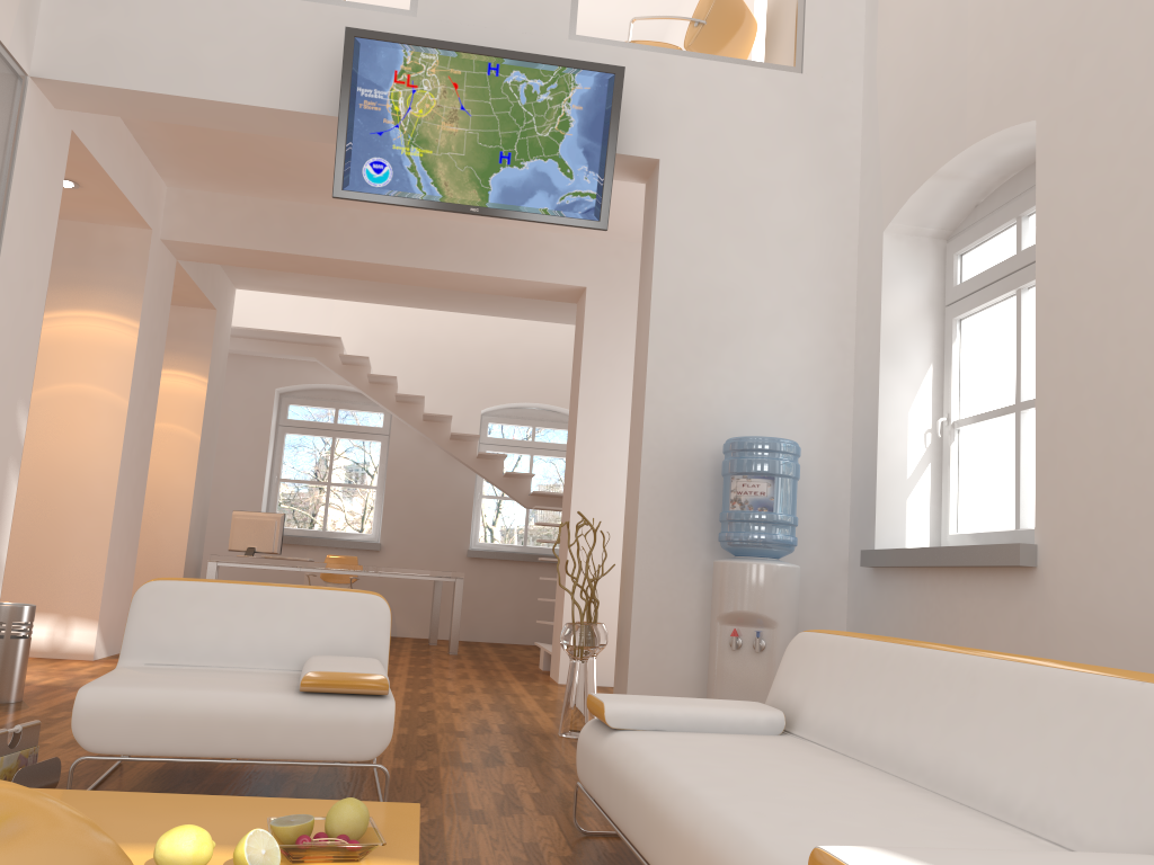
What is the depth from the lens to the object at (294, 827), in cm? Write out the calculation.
Opposite edges: (269, 829), (314, 822)
Real size across the line of sight: about 9.8 cm
Size in pixels = sqrt((314 - 269)^2 + (829 - 822)^2) = 46 px
Focal length: about 1000 px
Distance = focal length * real size / size in pixels = 1000 * 9.8 / 46 = 213.0 cm
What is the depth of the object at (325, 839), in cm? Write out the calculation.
Opposite edges: (295, 842), (359, 842)
Real size across the line of sight: about 13.3 cm
Size in pixels = 359 - 295 = 64 px
Distance = focal length * real size / size in pixels = 1000 * 13.3 / 64 = 207.8 cm
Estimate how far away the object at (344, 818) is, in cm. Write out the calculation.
Opposite edges: (325, 818), (369, 818)
Real size across the line of sight: about 9.6 cm
Size in pixels = 369 - 325 = 44 px
Distance = focal length * real size / size in pixels = 1000 * 9.6 / 44 = 218.2 cm
